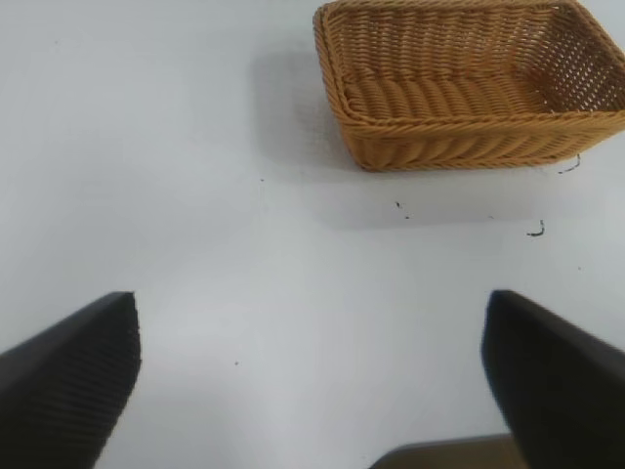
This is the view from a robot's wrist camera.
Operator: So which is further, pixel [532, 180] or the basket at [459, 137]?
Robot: Pixel [532, 180]
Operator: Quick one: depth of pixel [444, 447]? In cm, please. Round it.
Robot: 29 cm
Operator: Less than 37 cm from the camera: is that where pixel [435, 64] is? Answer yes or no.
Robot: No
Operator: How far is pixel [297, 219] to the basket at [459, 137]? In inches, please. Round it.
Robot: 5 in
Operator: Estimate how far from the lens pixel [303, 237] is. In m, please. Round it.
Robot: 0.37 m
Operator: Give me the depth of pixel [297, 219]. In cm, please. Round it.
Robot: 38 cm
